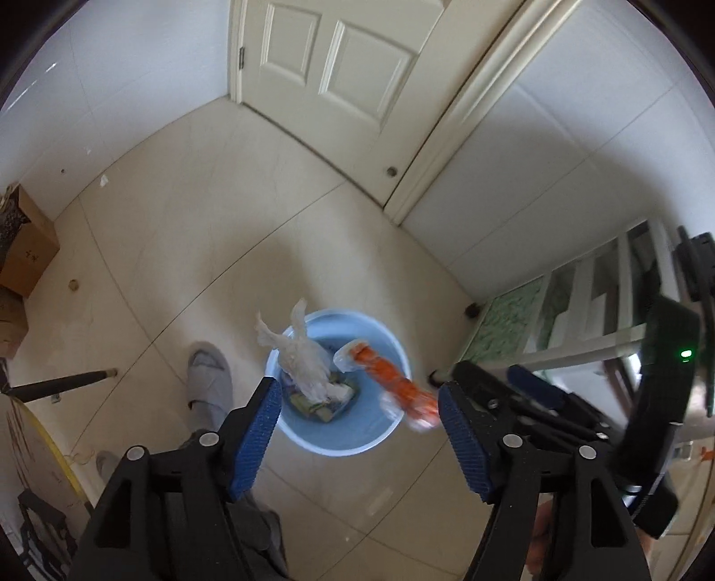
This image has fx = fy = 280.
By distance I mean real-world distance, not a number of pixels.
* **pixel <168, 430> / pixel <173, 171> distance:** 822 mm
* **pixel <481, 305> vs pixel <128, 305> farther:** pixel <481, 305>
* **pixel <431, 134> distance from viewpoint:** 572 mm
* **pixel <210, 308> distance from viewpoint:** 684 mm
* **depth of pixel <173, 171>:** 747 mm
